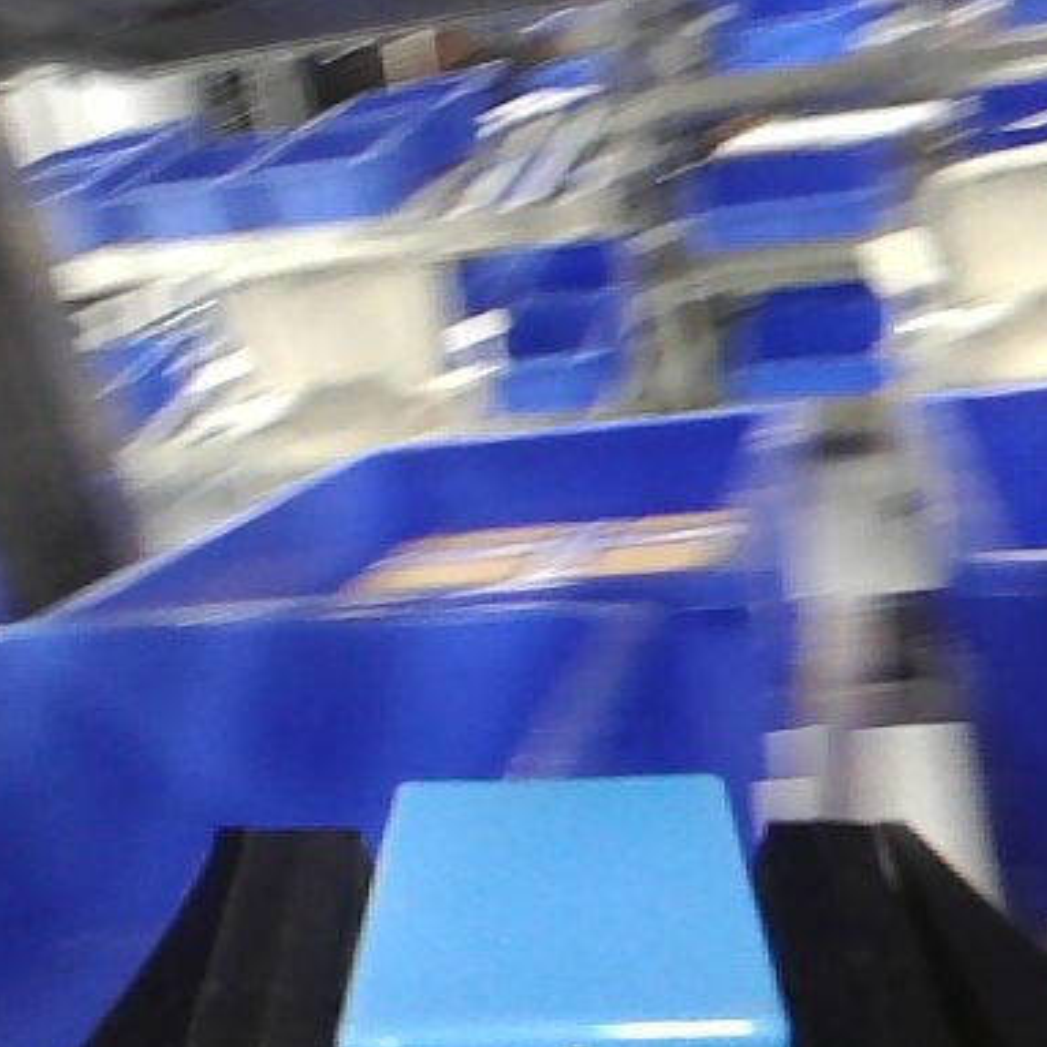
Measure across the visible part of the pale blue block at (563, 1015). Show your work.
True size: about 2.7 cm
Edges: (345, 1015), (783, 1015)
Apparent size = 783 - 345 = 438 px
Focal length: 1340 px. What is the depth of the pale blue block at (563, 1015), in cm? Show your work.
Distance from the camera = focal length * true size / apparent size = 1340 * 2.7 / 438 = 8.3 cm
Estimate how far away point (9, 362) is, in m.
0.825
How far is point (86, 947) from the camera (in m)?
0.621
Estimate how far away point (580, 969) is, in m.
0.088
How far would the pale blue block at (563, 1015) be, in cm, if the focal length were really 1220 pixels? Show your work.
Distance from the camera = focal length * true size / apparent size = 1220 * 2.7 / 438 = 7.5 cm
